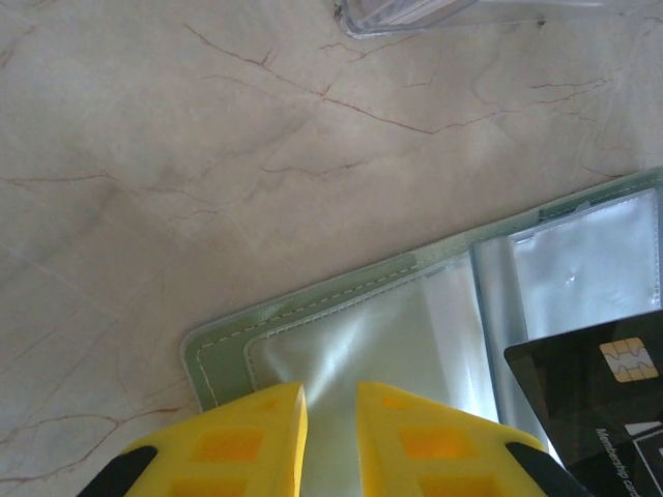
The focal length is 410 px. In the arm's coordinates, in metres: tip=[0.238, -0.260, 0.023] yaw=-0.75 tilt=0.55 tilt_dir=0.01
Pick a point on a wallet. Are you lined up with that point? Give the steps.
Wallet: pixel (425, 321)
Going straight down, the gripper lands at: (318, 393)
Error right in the image ≈ 0.030 m
Error up in the image ≈ 0.014 m
Image right, in the arm's axes = (cos(yaw), sin(yaw)) = (cos(-0.75), sin(-0.75)) = (0.732, -0.682)
Image up, in the arm's axes = (-sin(yaw), cos(yaw)) = (0.682, 0.732)
Move = error right × image right + error up × image up = 0.030 × (0.732, -0.682) + 0.014 × (0.682, 0.732) = (0.032, -0.010) m
New position = tip + move = (0.238, -0.260) + (0.032, -0.010) = (0.270, -0.270) m
Distance to move = √(0.032² + (-0.010)²) = 0.034 m
Lined up (within 0.02 m)? 0.034 ≥ 0.02, so no
